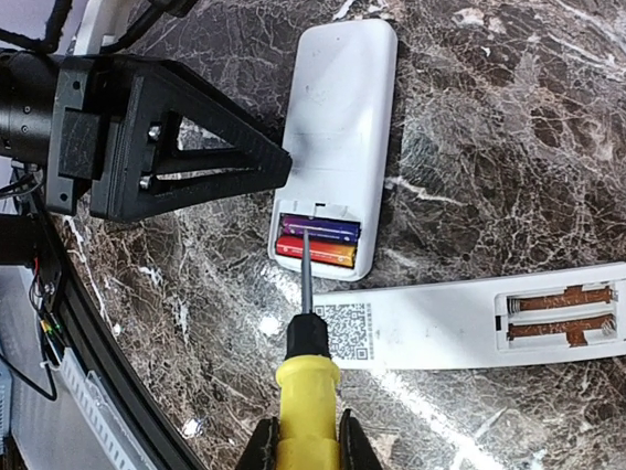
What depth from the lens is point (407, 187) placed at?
6.88 inches

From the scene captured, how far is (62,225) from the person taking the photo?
0.356 metres

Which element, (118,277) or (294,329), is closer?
(294,329)

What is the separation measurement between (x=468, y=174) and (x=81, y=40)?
185mm

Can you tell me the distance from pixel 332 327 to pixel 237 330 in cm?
7.9

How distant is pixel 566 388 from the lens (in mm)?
131

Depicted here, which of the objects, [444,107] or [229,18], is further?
[229,18]

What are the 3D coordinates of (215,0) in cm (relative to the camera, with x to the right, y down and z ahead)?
(-7.6, -18.6, 25.4)

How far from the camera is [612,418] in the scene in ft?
0.386

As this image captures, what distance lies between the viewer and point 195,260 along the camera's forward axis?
242mm

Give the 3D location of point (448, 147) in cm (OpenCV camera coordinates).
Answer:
(6.3, -4.1, 16.6)

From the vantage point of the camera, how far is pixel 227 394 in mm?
222

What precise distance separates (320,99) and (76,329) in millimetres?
333

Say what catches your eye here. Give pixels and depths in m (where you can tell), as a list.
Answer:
- marble table [538, 110]: 0.145 m
- batteries [318, 241]
- yellow-handled screwdriver [305, 397]: 0.092 m
- white remote [340, 110]: 0.174 m

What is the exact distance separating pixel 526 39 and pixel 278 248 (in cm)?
16.4

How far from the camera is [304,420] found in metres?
0.086

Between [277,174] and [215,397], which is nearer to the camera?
[277,174]

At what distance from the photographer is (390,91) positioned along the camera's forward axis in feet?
0.557
